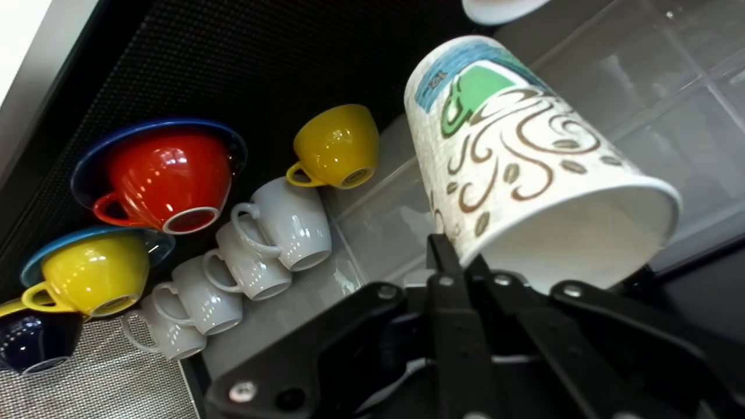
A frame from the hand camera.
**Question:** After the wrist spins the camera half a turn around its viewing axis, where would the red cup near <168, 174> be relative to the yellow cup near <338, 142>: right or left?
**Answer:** right

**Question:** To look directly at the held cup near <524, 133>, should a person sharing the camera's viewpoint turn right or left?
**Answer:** right

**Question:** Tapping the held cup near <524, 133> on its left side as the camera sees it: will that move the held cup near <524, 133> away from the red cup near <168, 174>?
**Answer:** yes

